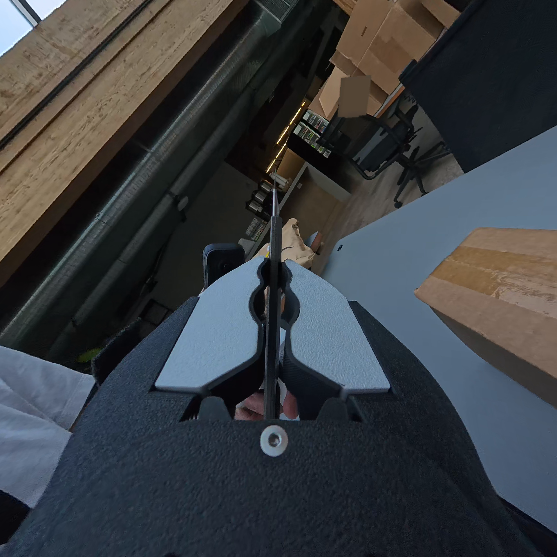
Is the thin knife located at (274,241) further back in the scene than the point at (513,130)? No.
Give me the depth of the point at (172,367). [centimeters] Roughly 6.7 centimeters.
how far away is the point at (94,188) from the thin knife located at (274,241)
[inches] Roughly 135.0 inches.
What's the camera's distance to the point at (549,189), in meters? Roughly 0.359 meters.
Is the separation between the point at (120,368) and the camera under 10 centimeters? Yes.
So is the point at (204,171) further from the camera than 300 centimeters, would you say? Yes.
